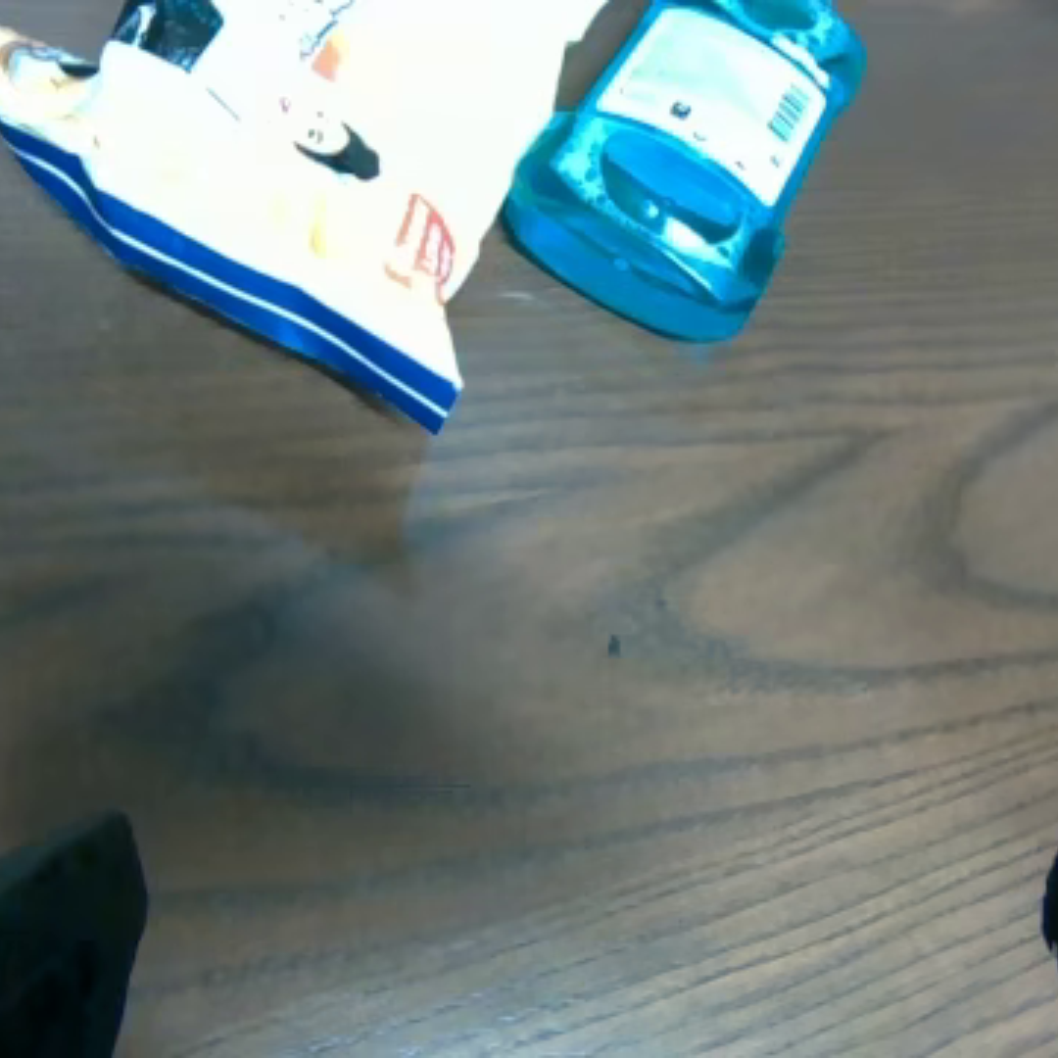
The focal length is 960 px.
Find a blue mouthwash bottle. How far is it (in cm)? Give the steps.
Location: (659, 174)
Edge pixels: (591, 95), (793, 190)
Apparent size = √((793 − 591)² + (190 − 95)²) = 223 px
Physical size ≈ 6.3 cm
Depth = focal length × physical size / apparent size = 960 × 6.3 / 223 = 27.1 cm
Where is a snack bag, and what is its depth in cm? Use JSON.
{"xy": [280, 145], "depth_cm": 20.5}
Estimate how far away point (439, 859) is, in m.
0.21
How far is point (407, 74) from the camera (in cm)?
23.9
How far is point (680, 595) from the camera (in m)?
0.25
